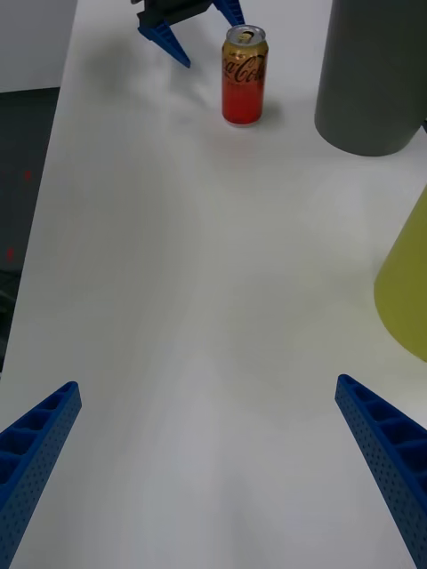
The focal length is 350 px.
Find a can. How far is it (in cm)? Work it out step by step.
Location: (244, 54)
Endpoints: (222, 75), (264, 75)
Span in the image = 264 - 222 = 42 px
Physical span ≈ 5.7 cm
Distance = focal length * physical span / span in the image = 350 * 5.7 / 42 = 47.5 cm
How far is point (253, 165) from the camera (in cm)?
49.7
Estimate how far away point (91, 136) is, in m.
0.51
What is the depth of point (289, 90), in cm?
57.9
